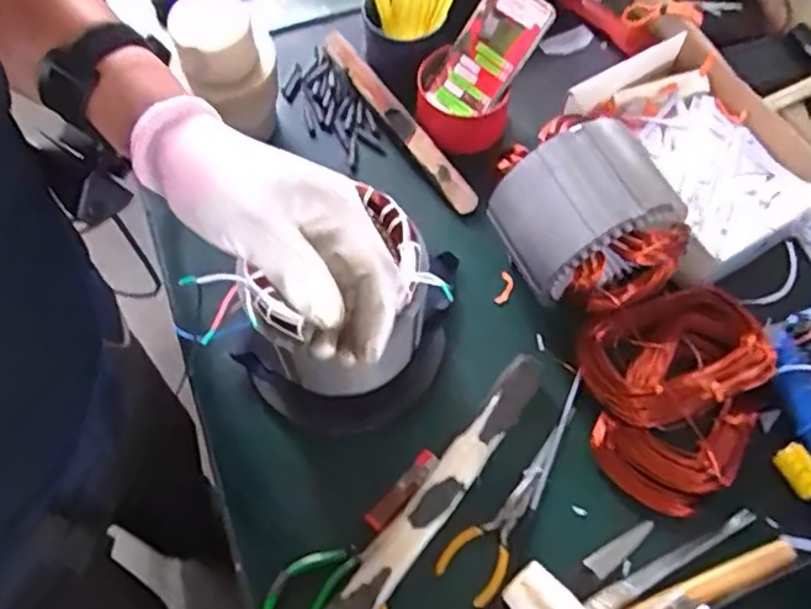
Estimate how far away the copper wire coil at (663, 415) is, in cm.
67.6
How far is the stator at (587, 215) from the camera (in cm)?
66.8
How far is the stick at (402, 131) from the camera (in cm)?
80.1
